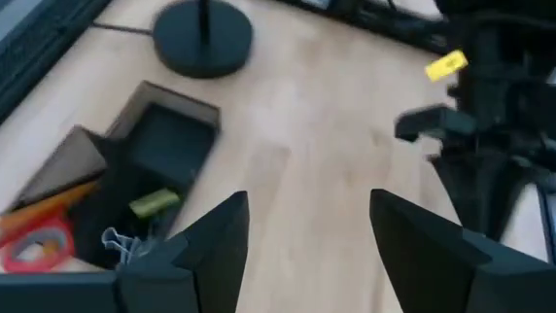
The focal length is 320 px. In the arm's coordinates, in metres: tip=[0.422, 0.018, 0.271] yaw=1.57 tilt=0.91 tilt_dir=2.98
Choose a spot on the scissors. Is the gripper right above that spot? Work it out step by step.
Scissors: at (21, 228)
Where the gripper would land: (238, 290)
Error right in the picture: about -0.164 m
Error up in the picture: about 0.023 m
Picture right, in the arm's axes = (cos(yaw), sin(yaw)) = (cos(1.57), sin(1.57)) = (0.001, 1.000)
Picture up, in the arm's axes = (-sin(yaw), cos(yaw)) = (-1.000, 0.001)
Move = error right * picture right + error up * picture up = -0.164 * (0.001, 1.000) + 0.023 * (-1.000, 0.001) = (-0.023, -0.164) m
New position = tip + move = (0.422, 0.018) + (-0.023, -0.164) = (0.399, -0.146) m
Length of the move = sqrt((-0.023)^2 + (-0.164)^2) = 0.166 m
Lined up (within 0.02 m)? 0.166 >= 0.02, so no
